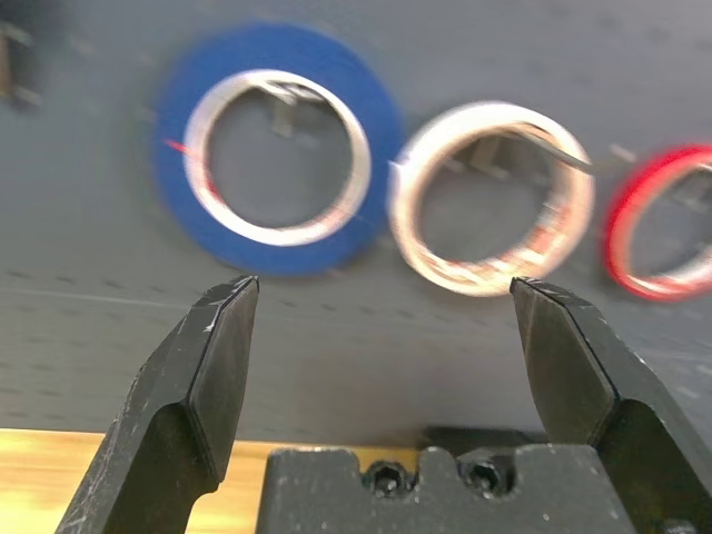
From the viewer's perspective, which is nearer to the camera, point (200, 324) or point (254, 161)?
point (200, 324)

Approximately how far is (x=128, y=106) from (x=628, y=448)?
0.22 meters

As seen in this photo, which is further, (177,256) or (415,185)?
(177,256)

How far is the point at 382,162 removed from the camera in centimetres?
20.7

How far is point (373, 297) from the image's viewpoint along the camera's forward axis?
262 mm

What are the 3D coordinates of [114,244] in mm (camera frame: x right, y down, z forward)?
(-126, -11, 234)

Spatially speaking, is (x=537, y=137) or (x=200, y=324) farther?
(x=537, y=137)

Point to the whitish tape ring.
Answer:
(490, 200)

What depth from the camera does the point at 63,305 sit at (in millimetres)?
252

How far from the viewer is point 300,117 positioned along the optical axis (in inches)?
7.93

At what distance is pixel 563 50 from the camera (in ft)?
0.65

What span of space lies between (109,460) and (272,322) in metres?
0.20

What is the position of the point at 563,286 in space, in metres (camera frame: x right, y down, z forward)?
(0.129, 0.013, 0.267)

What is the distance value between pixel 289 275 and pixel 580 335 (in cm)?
16.5

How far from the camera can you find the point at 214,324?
0.318 feet

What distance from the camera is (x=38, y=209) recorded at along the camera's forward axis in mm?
222

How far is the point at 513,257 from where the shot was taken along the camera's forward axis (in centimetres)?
22.7

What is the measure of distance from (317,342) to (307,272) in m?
0.06
